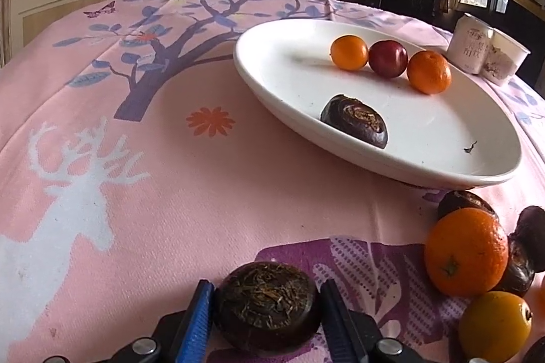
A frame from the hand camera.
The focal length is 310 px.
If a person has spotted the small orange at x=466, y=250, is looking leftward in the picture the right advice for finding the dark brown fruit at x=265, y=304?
yes

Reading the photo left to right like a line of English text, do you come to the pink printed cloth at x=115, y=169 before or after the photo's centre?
before

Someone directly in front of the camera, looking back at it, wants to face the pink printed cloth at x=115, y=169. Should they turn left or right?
right

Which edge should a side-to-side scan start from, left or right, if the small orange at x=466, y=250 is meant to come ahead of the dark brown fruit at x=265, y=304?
right

